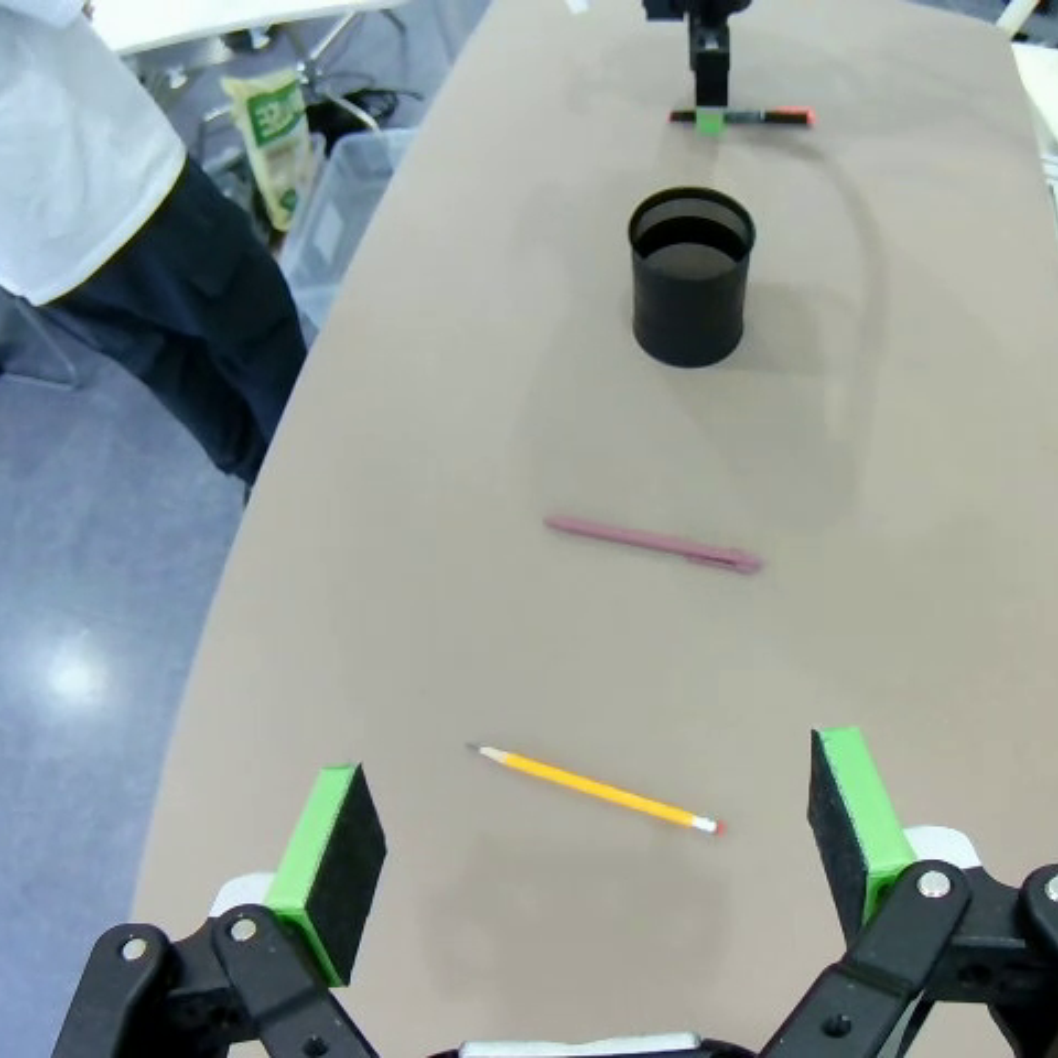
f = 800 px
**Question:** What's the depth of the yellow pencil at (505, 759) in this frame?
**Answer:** 468 mm

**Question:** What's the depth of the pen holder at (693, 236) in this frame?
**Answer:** 521 mm

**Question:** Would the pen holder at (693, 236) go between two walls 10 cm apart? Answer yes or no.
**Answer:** Yes

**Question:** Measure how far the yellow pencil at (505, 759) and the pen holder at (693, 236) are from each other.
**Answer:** 366 mm

